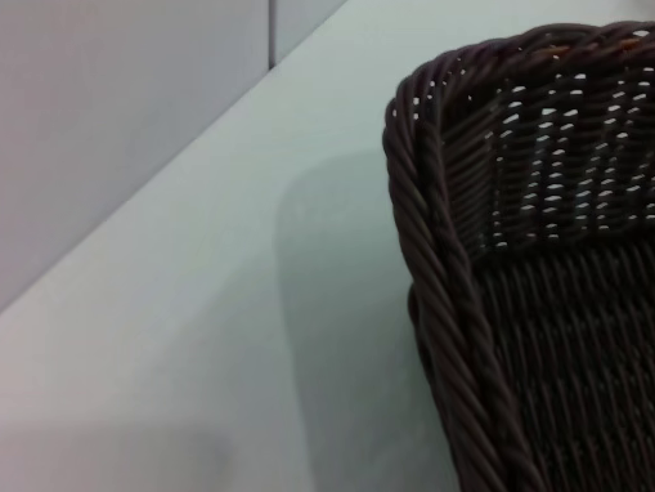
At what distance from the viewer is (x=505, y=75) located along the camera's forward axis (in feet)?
0.810

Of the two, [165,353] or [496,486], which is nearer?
[496,486]

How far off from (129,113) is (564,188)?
16.7 centimetres

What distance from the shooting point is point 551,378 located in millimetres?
290

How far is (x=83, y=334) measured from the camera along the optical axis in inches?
11.78

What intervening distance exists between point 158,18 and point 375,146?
0.377 ft

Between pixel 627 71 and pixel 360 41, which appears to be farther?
pixel 360 41

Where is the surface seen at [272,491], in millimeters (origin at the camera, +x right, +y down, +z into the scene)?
(-19, 85, 272)

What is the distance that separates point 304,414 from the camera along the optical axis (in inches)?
11.31

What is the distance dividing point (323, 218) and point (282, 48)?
9.1 centimetres

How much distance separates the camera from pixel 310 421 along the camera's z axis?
286 mm

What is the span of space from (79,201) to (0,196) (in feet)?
0.135

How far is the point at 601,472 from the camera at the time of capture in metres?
0.273

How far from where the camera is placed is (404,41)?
0.387 meters

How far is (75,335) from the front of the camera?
299 mm

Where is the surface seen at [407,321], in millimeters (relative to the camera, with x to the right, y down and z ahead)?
(32, 30, 309)

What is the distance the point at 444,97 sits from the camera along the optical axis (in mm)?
237

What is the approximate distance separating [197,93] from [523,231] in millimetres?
145

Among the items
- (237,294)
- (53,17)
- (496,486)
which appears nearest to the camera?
(496,486)

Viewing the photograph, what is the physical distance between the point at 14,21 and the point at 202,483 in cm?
15.9

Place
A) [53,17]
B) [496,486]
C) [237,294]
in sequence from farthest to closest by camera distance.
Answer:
1. [237,294]
2. [53,17]
3. [496,486]

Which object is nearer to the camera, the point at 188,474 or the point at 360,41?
the point at 188,474

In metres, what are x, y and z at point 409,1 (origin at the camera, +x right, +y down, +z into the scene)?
(0.042, -0.125, 0.401)
